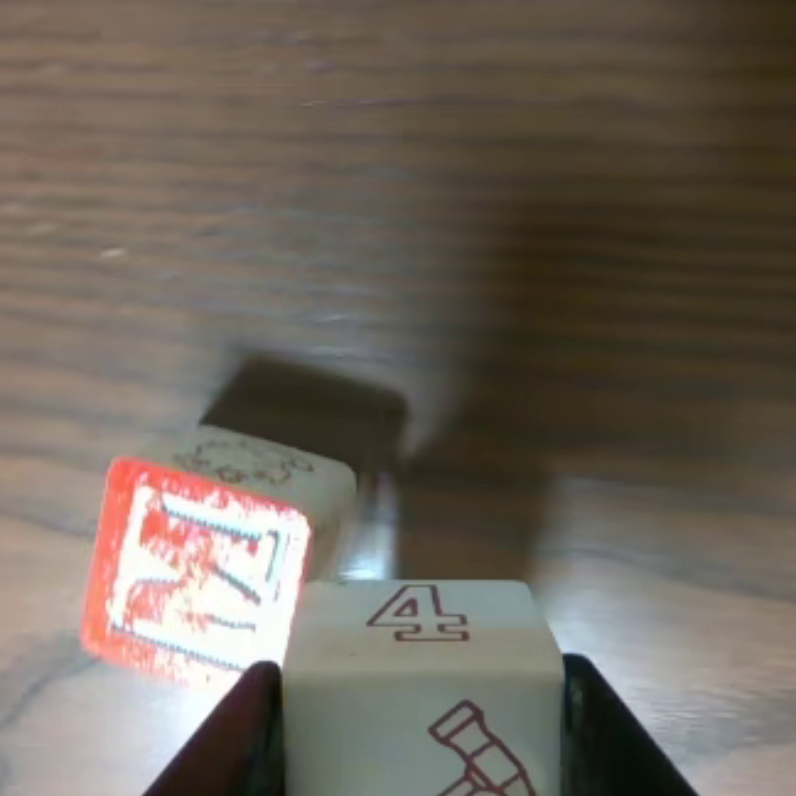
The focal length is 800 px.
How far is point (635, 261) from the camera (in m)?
0.125
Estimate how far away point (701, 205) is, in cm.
12.2
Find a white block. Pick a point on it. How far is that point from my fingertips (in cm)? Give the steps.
Where the fingertips would meet: pixel (406, 731), depth ≈ 9.5 cm
White block: pixel (423, 662), depth ≈ 8.5 cm
Forward = object depth - fingertip depth = 8.5 - 9.5 = -1.0 cm
Right of the fingertips ≈ 0.2 cm
Down from the fingertips ≈ -1.1 cm
Total distance = √(forward² + right² + down²) = √((-1.0)² + 0.2² + (-1.1)²) = 1.5 cm
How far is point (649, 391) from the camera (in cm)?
12.8
